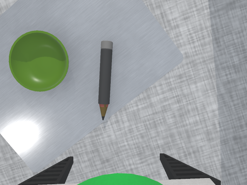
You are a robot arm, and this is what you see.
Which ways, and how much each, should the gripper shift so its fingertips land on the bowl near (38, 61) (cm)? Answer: Left by 12.3 centimetres, up by 9.5 centimetres and forward by 13.9 centimetres
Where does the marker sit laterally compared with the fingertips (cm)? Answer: Left by 1.7 centimetres
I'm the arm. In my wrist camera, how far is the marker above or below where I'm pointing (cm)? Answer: Up by 7.1 centimetres
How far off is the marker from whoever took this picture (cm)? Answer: 26.9 centimetres
